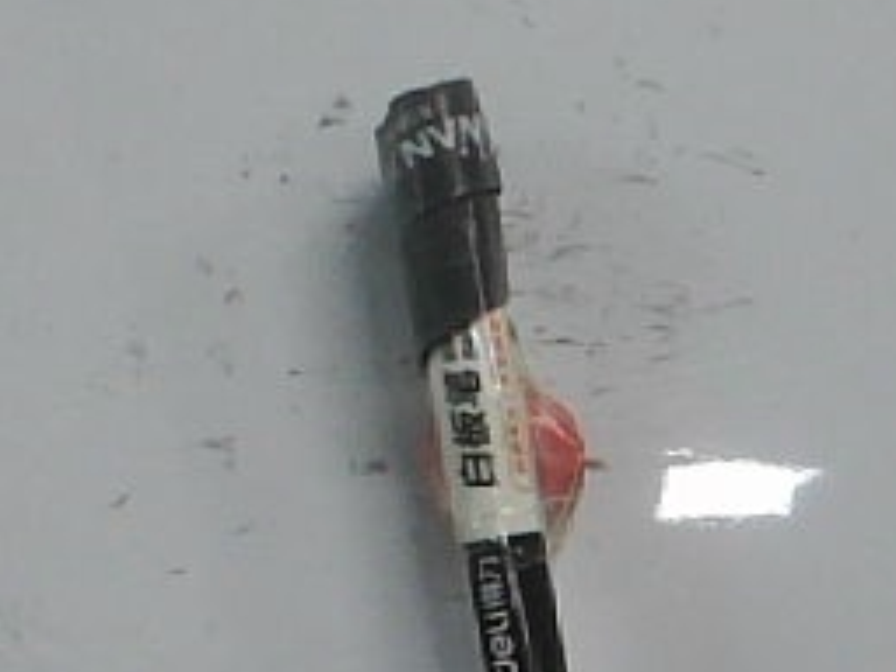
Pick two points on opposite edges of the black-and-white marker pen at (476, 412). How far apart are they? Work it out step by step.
Physical size ≈ 1.6 cm
Edges: (439, 420), (531, 401)
Size in pixels = sqrt((531 - 439)^2 + (420 - 401)^2) = 94 px
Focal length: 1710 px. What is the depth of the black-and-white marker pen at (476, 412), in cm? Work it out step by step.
Distance = focal length * physical size / size in pixels = 1710 * 1.6 / 94 = 29.1 cm
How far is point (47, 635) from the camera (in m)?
0.318
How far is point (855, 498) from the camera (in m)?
0.318
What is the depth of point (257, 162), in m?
0.324
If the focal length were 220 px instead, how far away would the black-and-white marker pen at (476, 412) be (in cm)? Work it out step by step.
Distance = focal length * physical size / size in pixels = 220 * 1.6 / 94 = 3.7 cm
